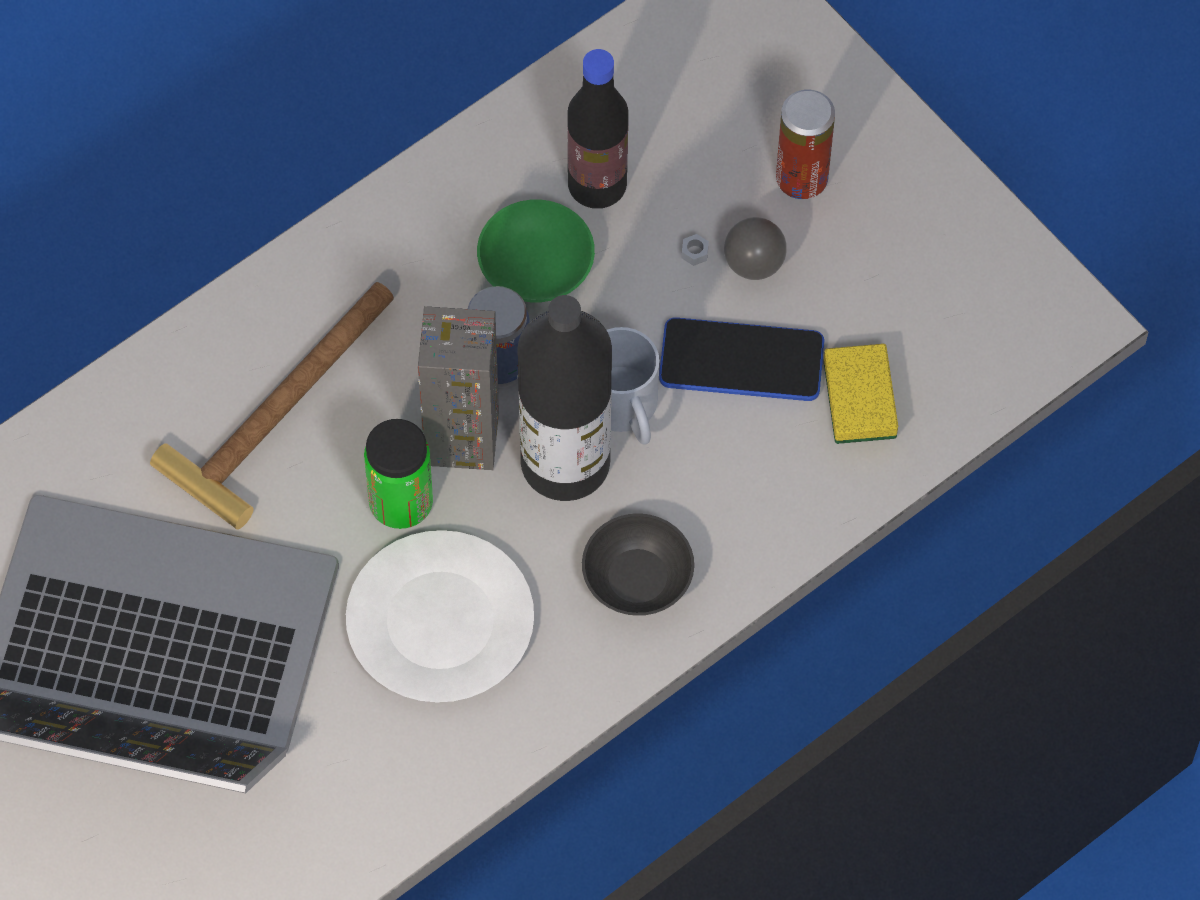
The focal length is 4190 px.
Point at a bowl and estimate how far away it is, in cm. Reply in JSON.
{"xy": [536, 249], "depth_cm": 420.3}
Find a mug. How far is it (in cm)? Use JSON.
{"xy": [633, 382], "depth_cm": 413.7}
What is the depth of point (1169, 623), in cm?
423.4
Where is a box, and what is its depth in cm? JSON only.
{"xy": [459, 386], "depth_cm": 394.1}
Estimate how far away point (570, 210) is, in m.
4.197
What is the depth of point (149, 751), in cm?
382.4
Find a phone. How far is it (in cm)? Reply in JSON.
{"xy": [741, 359], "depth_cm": 414.4}
